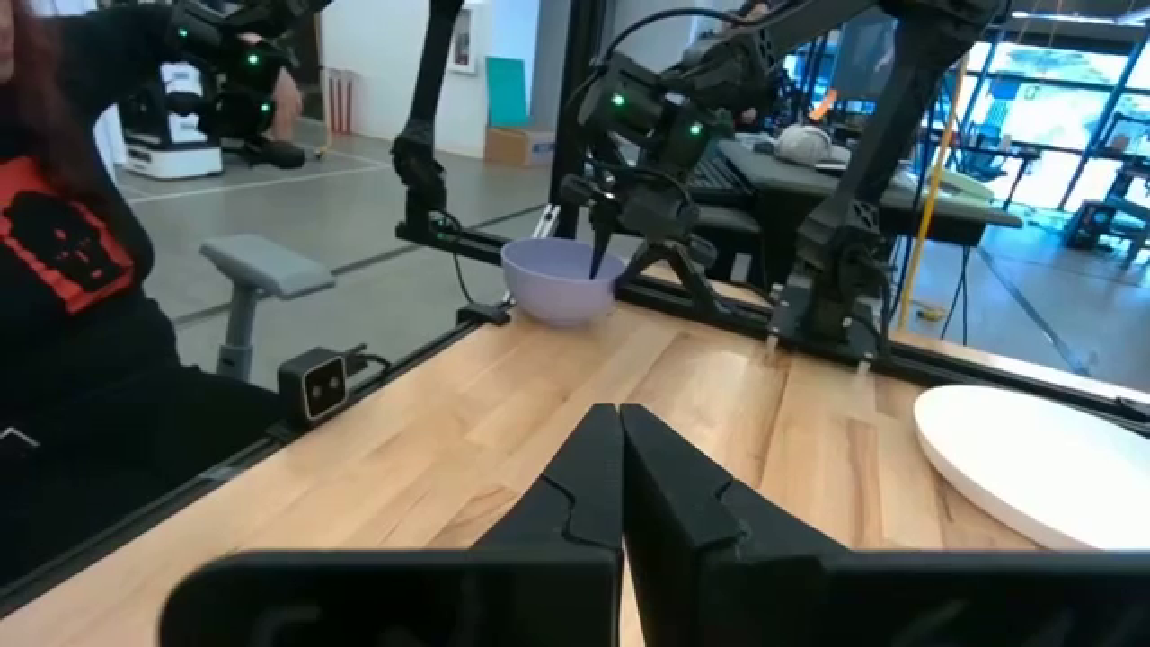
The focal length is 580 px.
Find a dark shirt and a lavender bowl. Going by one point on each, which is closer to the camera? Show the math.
Dark shirt: at (85, 331), depth ≈ 48.1 cm
Lavender bowl: at (565, 297), depth ≈ 65.3 cm
Compare the depths: 48.1 < 65.3
Answer: dark shirt
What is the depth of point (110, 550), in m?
0.34
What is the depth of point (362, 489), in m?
0.41
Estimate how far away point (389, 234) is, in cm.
348.6
